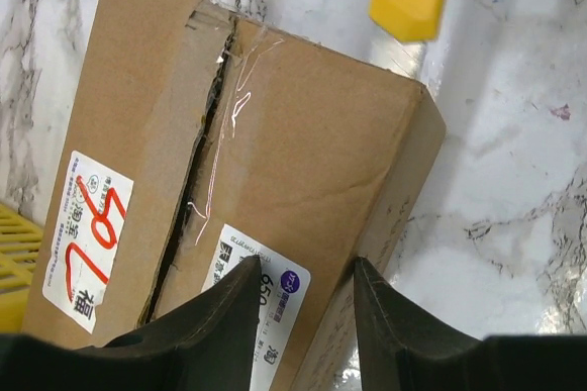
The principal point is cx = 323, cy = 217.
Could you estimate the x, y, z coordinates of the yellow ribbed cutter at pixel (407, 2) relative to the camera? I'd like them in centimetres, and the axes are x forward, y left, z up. (11.6, -2.5, 6.3)
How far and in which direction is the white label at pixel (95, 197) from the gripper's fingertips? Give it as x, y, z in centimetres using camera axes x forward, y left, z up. (2.4, 9.4, 2.7)
